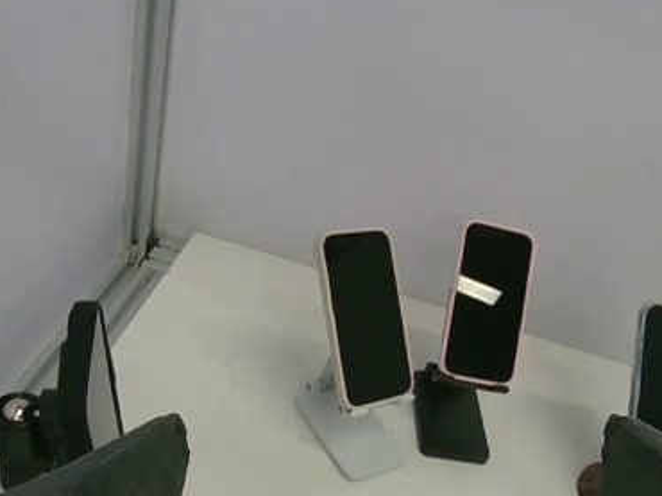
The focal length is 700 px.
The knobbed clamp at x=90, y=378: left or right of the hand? Left.
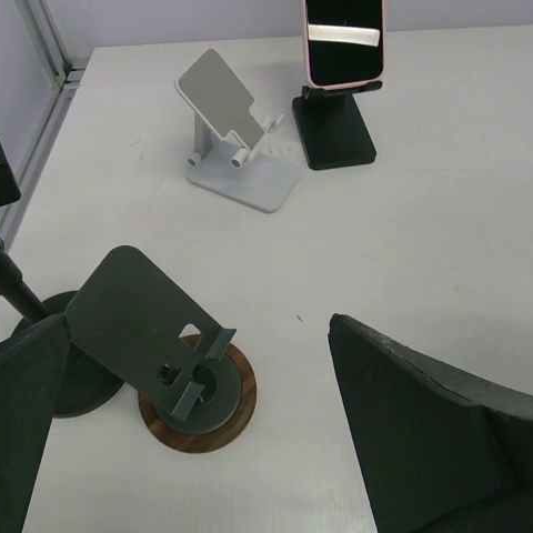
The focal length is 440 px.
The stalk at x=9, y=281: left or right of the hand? Left.
